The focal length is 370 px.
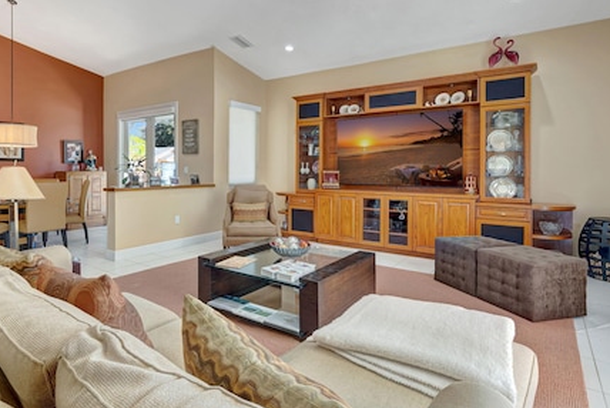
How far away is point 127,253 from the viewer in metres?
4.41

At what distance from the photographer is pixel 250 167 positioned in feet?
20.2

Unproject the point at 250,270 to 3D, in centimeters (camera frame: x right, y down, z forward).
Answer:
(-42, 47, 273)

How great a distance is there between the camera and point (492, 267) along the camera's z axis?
10.9 feet

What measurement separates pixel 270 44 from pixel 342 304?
391 cm

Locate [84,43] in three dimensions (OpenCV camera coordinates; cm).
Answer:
(-357, -259, 539)

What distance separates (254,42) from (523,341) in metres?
4.48

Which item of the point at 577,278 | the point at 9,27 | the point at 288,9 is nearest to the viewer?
the point at 577,278

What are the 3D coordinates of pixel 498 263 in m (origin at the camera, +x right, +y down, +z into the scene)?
(1.51, 0.45, 3.26)

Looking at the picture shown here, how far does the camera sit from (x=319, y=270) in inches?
103

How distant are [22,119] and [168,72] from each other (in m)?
2.67

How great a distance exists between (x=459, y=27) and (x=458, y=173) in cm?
177

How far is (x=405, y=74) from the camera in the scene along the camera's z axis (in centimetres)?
523

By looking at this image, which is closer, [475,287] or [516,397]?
[516,397]

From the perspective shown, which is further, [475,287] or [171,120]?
[171,120]

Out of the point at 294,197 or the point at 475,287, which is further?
the point at 294,197

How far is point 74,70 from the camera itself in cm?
632

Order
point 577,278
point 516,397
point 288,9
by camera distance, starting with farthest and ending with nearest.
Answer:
point 288,9, point 577,278, point 516,397

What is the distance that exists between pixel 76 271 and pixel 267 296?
4.73 feet

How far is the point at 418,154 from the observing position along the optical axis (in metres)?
5.17

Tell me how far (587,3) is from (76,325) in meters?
5.21

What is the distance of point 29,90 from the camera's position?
5725mm

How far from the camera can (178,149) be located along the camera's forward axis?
5.78 meters
